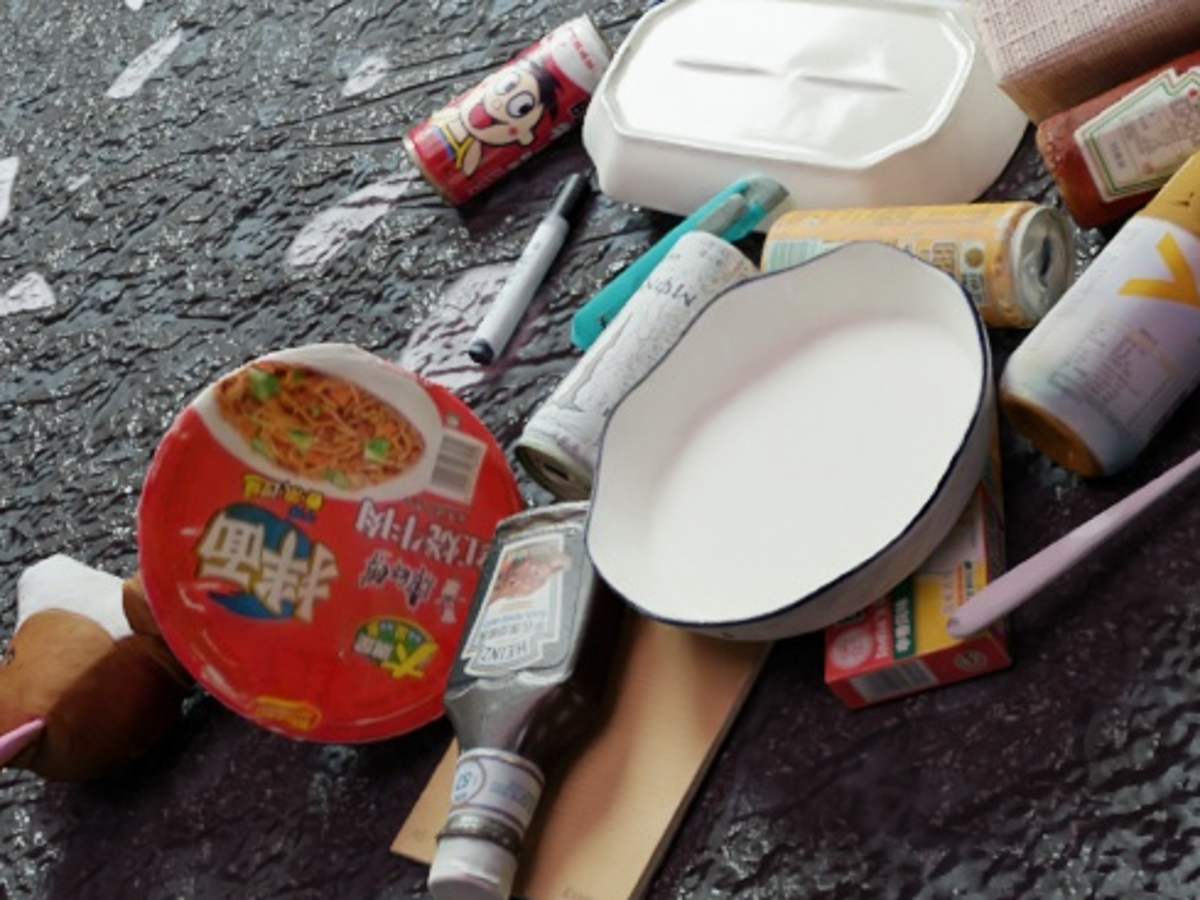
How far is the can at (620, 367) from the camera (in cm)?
111.7
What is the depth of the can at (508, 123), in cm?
133.8
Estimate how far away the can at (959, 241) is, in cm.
107.0
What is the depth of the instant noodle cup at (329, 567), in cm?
109.8
